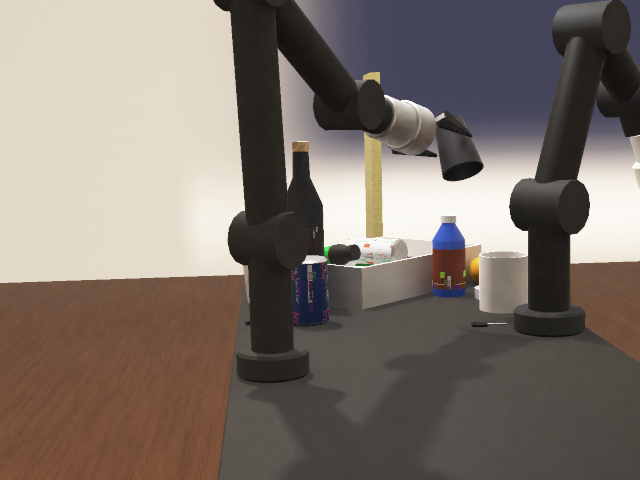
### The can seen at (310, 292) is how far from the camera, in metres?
1.65 m.

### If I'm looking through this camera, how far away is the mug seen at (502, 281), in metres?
1.72 m.

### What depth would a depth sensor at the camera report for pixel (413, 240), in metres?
2.17 m.

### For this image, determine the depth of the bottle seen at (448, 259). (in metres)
1.88 m.

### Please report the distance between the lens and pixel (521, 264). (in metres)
1.72 m.

